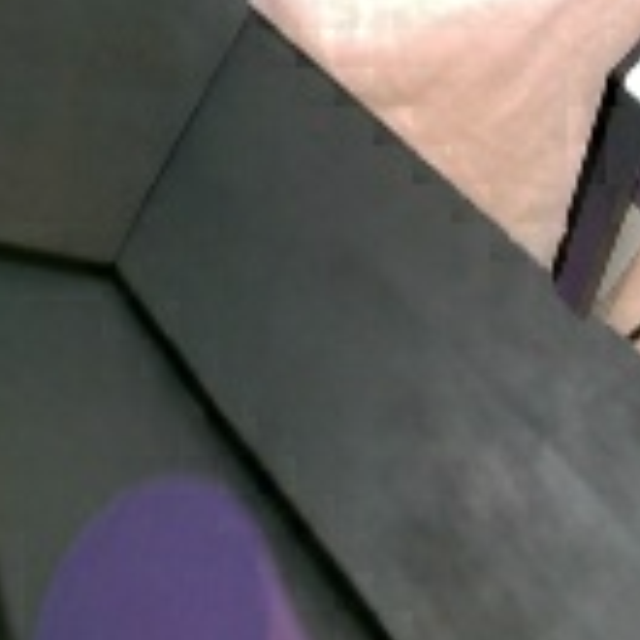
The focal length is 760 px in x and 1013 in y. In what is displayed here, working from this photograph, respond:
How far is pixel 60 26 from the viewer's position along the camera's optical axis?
0.454m

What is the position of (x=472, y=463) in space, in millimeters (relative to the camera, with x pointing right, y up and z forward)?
(81, -56, 406)

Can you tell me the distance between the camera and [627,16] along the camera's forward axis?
0.526 m

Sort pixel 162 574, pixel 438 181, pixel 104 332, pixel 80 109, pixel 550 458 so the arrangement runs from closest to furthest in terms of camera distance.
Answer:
pixel 162 574
pixel 550 458
pixel 104 332
pixel 80 109
pixel 438 181

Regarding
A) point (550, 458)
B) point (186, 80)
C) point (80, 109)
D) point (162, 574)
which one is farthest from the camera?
point (186, 80)

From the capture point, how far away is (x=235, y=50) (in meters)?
0.581

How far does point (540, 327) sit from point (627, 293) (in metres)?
0.129

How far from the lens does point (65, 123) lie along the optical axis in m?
0.455

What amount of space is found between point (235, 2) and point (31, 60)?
20.2 centimetres

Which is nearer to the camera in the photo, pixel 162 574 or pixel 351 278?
pixel 162 574

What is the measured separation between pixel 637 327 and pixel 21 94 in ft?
1.378

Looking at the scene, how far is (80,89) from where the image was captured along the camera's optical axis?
0.464m

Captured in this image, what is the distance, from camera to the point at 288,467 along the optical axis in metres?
0.409

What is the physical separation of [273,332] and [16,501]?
0.181 m

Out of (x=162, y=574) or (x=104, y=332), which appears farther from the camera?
(x=104, y=332)

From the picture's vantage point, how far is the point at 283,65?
22.32 inches

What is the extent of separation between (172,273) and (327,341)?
10.5 cm

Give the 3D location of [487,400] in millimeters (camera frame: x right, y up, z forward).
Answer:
(94, -33, 425)

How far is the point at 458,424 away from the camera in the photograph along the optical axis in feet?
1.370

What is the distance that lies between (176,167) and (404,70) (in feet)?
0.658

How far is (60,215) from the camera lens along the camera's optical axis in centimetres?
45.0

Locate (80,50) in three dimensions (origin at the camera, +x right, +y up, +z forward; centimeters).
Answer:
(-14.8, 12.5, 46.6)

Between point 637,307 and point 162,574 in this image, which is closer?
point 162,574
